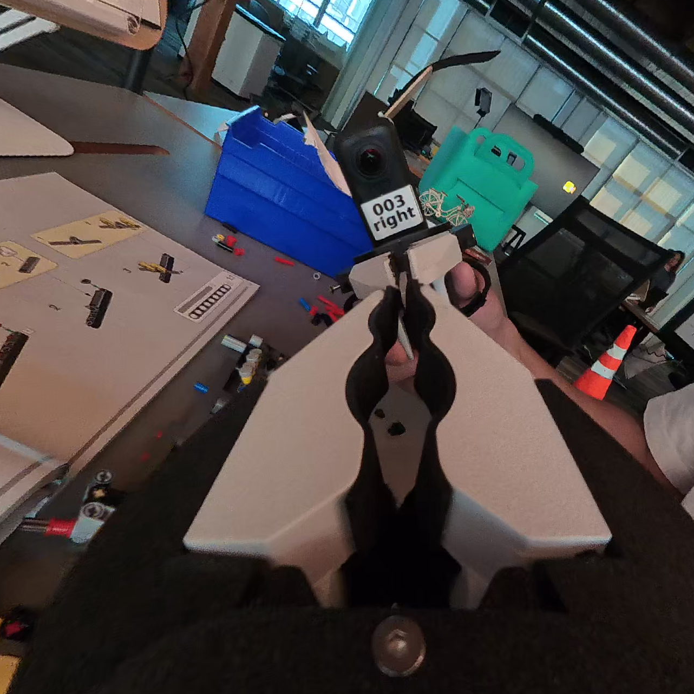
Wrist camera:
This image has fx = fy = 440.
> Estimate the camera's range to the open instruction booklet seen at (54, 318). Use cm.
28.4
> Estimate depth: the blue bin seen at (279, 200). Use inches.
19.4
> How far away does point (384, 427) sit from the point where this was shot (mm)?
361
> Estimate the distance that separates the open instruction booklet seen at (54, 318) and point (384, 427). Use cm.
23.2
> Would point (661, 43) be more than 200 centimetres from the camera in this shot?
yes
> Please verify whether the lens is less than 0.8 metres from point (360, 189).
yes
